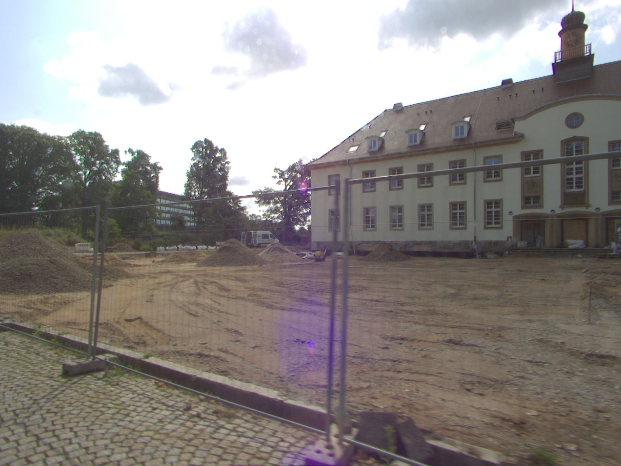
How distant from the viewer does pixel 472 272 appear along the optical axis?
21.0 meters

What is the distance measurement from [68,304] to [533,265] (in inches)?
975

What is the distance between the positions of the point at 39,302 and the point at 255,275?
35.0 feet

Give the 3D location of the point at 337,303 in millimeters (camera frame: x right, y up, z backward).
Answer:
(807, -2045, -11545)

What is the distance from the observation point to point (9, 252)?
56.1 ft

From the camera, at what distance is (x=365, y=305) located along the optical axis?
36.1ft

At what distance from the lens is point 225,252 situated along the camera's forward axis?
94.4 feet

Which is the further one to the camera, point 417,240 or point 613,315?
point 417,240

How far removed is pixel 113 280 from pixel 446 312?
1476 cm

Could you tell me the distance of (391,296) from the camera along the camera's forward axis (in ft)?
41.2

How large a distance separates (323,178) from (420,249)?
44.0 feet

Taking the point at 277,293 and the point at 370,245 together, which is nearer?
the point at 277,293

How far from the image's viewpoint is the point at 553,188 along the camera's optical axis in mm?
31498

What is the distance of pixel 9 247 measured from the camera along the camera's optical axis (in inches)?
683

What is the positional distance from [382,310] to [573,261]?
72.7 ft

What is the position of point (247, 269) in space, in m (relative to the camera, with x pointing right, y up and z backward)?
(-3.99, -2.21, -23.73)

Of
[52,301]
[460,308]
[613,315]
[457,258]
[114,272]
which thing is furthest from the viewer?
[457,258]

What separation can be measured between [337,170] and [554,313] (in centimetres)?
3424

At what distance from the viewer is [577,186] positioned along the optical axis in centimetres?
3091

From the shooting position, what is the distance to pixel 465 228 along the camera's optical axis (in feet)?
115

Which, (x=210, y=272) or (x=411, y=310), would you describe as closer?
(x=411, y=310)

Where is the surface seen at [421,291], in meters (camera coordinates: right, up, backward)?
(3.94, -1.98, -13.56)

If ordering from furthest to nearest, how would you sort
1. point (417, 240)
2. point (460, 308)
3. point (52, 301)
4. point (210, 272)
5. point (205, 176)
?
1. point (205, 176)
2. point (417, 240)
3. point (210, 272)
4. point (52, 301)
5. point (460, 308)
